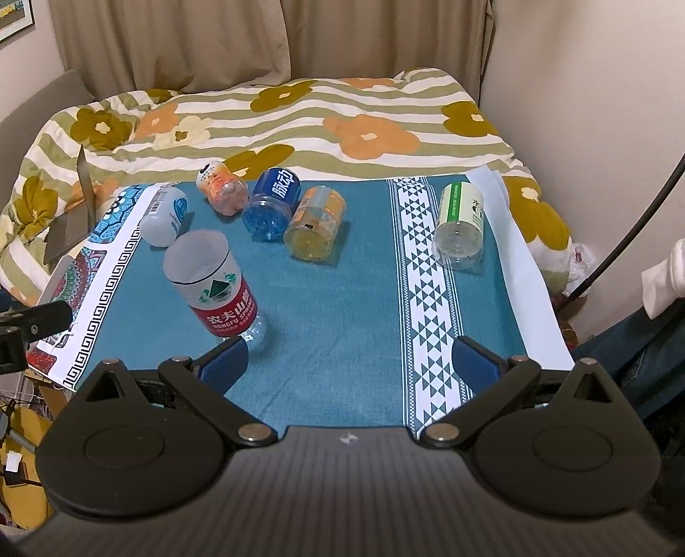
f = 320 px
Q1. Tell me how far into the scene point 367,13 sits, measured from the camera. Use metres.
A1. 0.988 m

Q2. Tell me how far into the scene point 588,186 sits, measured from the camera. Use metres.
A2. 0.599 m

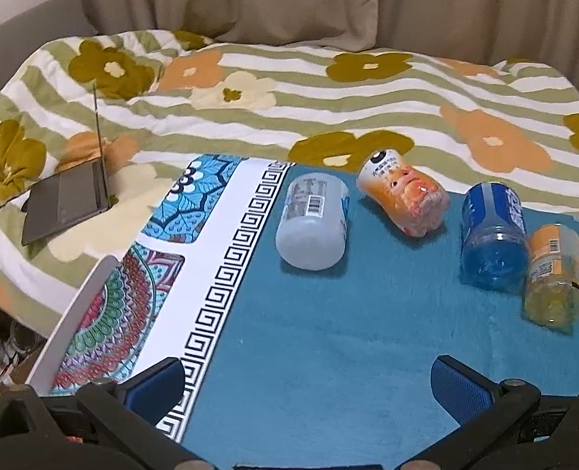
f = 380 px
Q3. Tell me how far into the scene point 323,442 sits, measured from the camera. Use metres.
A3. 0.247 m

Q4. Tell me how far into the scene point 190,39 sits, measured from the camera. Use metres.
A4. 1.347 m

